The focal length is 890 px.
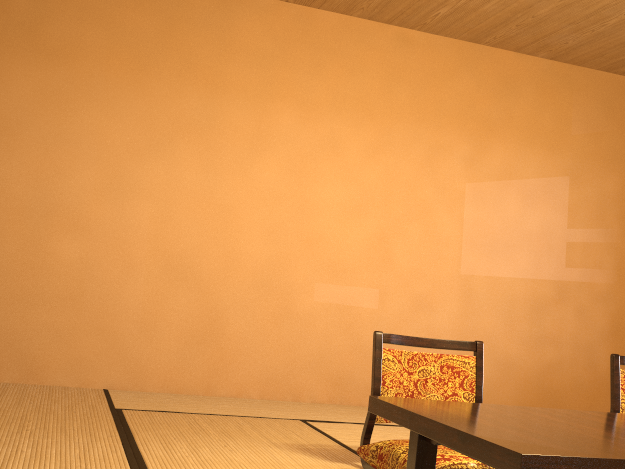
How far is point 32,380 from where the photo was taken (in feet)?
17.0

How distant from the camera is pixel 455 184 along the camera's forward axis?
19.5 feet

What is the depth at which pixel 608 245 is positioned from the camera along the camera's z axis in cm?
623

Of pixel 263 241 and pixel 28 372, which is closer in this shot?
pixel 28 372

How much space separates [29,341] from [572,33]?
379cm

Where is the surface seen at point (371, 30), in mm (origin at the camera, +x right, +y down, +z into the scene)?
(388, -1328, 5826)

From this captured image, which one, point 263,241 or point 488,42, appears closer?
point 263,241

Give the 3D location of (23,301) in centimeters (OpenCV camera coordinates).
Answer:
(-165, 39, 519)

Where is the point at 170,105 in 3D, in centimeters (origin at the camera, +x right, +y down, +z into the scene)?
(-85, -78, 546)

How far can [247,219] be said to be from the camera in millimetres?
5551

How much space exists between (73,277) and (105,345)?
0.44m

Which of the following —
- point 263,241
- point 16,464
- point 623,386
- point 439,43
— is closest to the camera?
point 16,464

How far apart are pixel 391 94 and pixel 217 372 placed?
212cm

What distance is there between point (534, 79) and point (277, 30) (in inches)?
72.2

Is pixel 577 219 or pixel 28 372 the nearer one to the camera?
pixel 28 372

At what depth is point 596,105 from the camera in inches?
246

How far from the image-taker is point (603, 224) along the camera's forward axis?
6.23m

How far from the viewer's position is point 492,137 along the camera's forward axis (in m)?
6.02

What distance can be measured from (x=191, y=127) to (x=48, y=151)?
2.74 feet

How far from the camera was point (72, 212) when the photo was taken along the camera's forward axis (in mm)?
5280

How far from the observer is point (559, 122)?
6.17m

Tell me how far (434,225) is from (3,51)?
2819 mm

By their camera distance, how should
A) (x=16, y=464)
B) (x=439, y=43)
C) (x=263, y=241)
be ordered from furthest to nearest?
(x=439, y=43) > (x=263, y=241) > (x=16, y=464)
